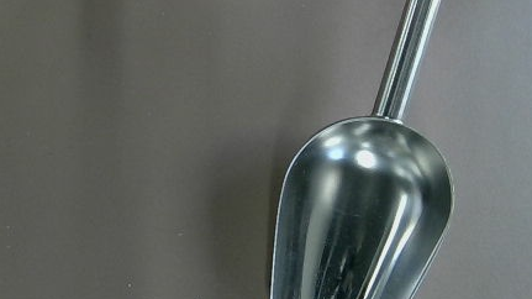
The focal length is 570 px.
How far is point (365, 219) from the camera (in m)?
0.340
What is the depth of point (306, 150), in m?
0.318
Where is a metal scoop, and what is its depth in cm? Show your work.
Location: (365, 198)
Edge pixels: (321, 132), (450, 178)
Span in the image = √((450 - 321)² + (178 - 132)²) = 137 px
Actual span ≈ 7.9 cm
Depth = focal length · actual span / span in the image = 570 · 7.9 / 137 = 32.9 cm
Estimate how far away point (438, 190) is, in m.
0.327
